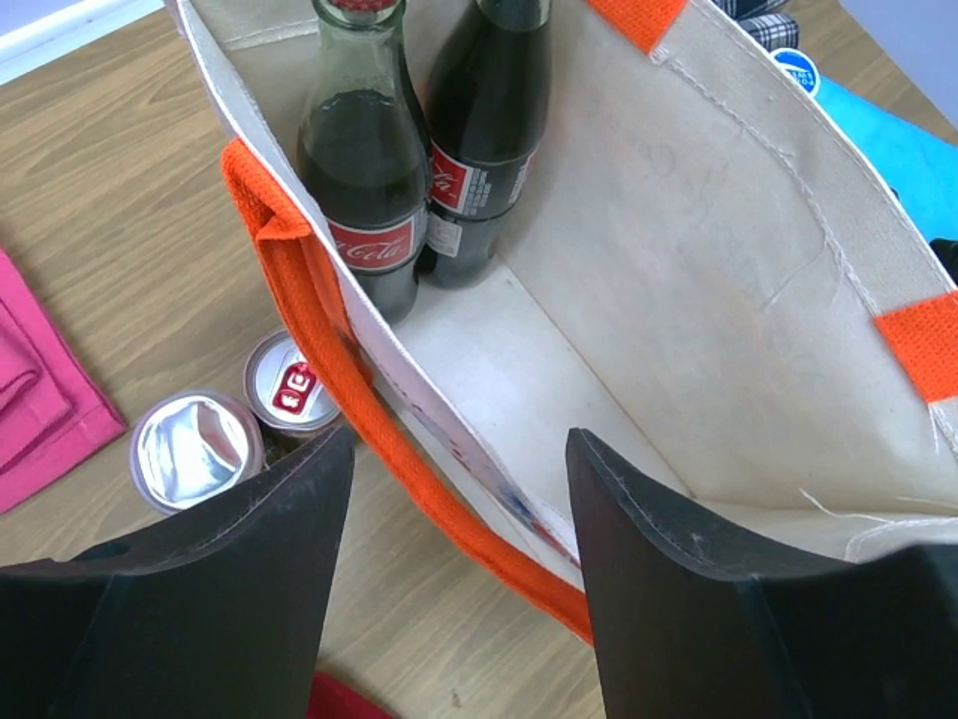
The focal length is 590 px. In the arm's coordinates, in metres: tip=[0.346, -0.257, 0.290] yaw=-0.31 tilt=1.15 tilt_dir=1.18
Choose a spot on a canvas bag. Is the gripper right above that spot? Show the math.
Canvas bag: pixel (713, 292)
Going straight down, the gripper lands at: (421, 484)
Gap right in the picture ~ 0.147 m
Gap up in the picture ~ 0.095 m
Picture right, in the arm's axes = (cos(yaw), sin(yaw)) = (cos(-0.31), sin(-0.31)) = (0.952, -0.305)
Picture up, in the arm's axes = (-sin(yaw), cos(yaw)) = (0.305, 0.952)
Move = gap right * picture right + gap up * picture up = 0.147 * (0.952, -0.305) + 0.095 * (0.305, 0.952) = (0.169, 0.046) m
Goal = tip + move = (0.346, -0.257) + (0.169, 0.046) = (0.515, -0.211) m
Length of the move = sqrt(0.169**2 + 0.046**2) = 0.175 m
Lined up (within 0.02 m)? 0.175 >= 0.02, so no
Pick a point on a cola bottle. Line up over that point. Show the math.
Cola bottle: pixel (364, 168)
Going straight down, the gripper lands at: (421, 484)
Gap right in the picture ~ -0.031 m
Gap up in the picture ~ 0.116 m
Picture right, in the arm's axes = (cos(yaw), sin(yaw)) = (cos(-0.31), sin(-0.31)) = (0.952, -0.305)
Picture up, in the arm's axes = (-sin(yaw), cos(yaw)) = (0.305, 0.952)
Move = gap right * picture right + gap up * picture up = -0.031 * (0.952, -0.305) + 0.116 * (0.305, 0.952) = (0.006, 0.120) m
Goal = tip + move = (0.346, -0.257) + (0.006, 0.120) = (0.352, -0.137) m
Length of the move = sqrt(0.006**2 + 0.120**2) = 0.120 m
Lined up to begin with (within 0.02 m)? 0.120 >= 0.02, so no
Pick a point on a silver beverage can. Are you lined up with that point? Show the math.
Silver beverage can: pixel (198, 442)
Going straight down, the gripper lands at: (421, 484)
Gap right in the picture ~ -0.098 m
Gap up in the picture ~ 0.015 m
Picture right, in the arm's axes = (cos(yaw), sin(yaw)) = (cos(-0.31), sin(-0.31)) = (0.952, -0.305)
Picture up, in the arm's axes = (-sin(yaw), cos(yaw)) = (0.305, 0.952)
Move = gap right * picture right + gap up * picture up = -0.098 * (0.952, -0.305) + 0.015 * (0.305, 0.952) = (-0.089, 0.044) m
Goal = tip + move = (0.346, -0.257) + (-0.089, 0.044) = (0.257, -0.213) m
Length of the move = sqrt((-0.089)**2 + 0.044**2) = 0.099 m
Lined up (within 0.02 m)? 0.099 >= 0.02, so no
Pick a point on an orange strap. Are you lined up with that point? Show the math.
Orange strap: pixel (919, 333)
Going straight down, the gripper lands at: (421, 484)
Gap right in the picture ~ 0.180 m
Gap up in the picture ~ 0.048 m
Picture right, in the arm's axes = (cos(yaw), sin(yaw)) = (cos(-0.31), sin(-0.31)) = (0.952, -0.305)
Picture up, in the arm's axes = (-sin(yaw), cos(yaw)) = (0.305, 0.952)
Move = gap right * picture right + gap up * picture up = 0.180 * (0.952, -0.305) + 0.048 * (0.305, 0.952) = (0.186, -0.009) m
Goal = tip + move = (0.346, -0.257) + (0.186, -0.009) = (0.532, -0.266) m
Length of the move = sqrt(0.186**2 + (-0.009)**2) = 0.186 m
Lined up (within 0.02 m)? 0.186 >= 0.02, so no
